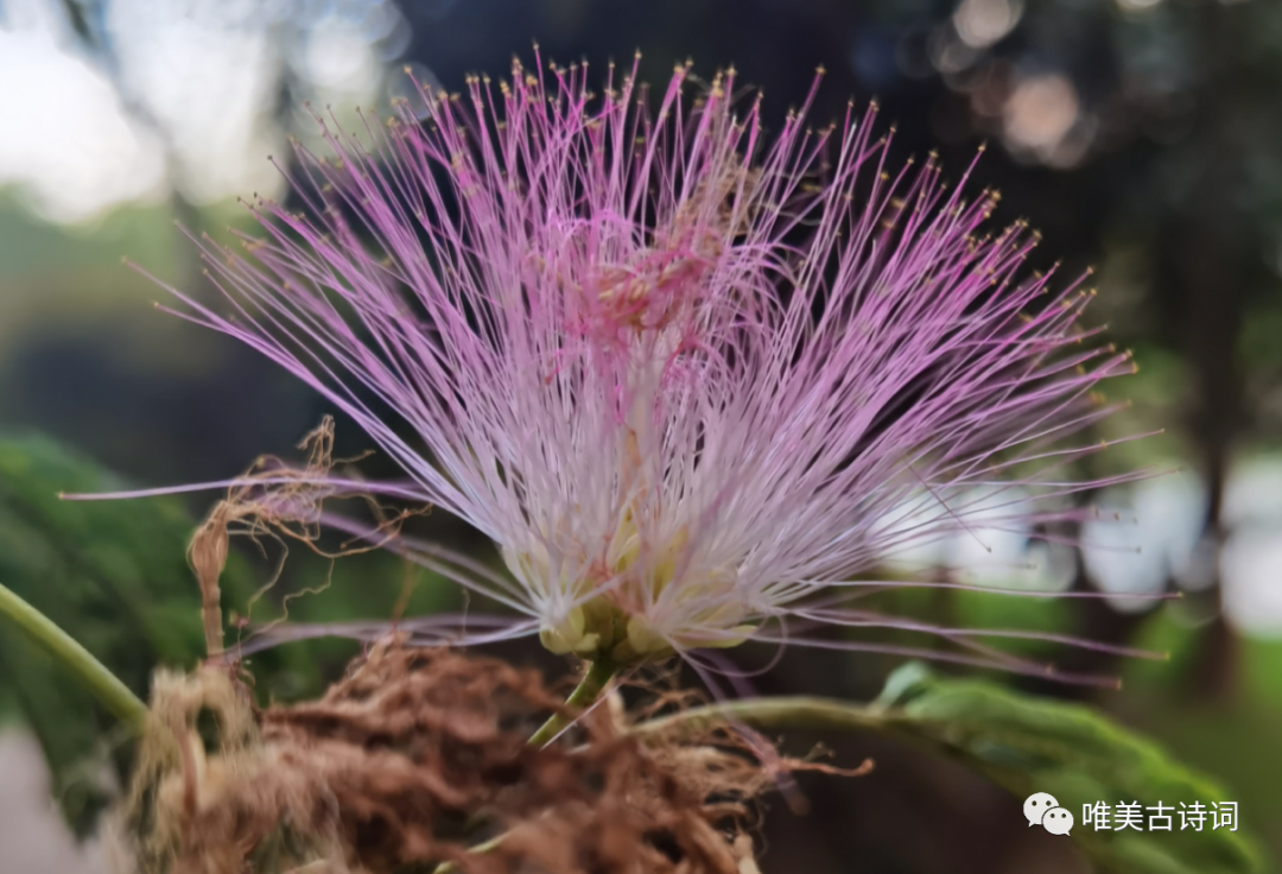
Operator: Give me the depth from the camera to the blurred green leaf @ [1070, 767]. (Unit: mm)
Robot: Approx. 54 millimetres.
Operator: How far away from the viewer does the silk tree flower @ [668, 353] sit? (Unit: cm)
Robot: Approx. 4.1 centimetres.
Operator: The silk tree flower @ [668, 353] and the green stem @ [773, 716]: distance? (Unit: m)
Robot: Approx. 0.021 metres.
